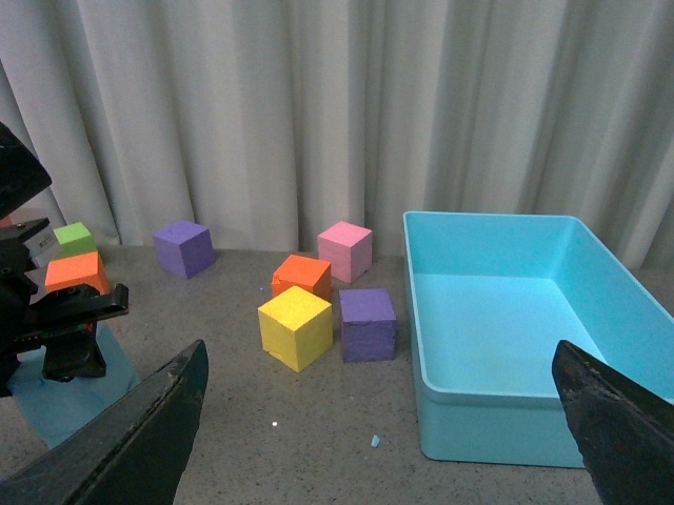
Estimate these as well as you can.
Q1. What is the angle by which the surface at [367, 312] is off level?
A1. approx. 1 deg

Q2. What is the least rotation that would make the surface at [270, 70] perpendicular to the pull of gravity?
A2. approx. 89 deg

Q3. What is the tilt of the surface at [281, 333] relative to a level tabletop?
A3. approx. 90 deg

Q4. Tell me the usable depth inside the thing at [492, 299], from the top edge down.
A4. approx. 97 mm

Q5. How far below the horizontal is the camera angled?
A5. approx. 30 deg

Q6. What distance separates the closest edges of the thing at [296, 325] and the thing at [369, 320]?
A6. approx. 11 mm

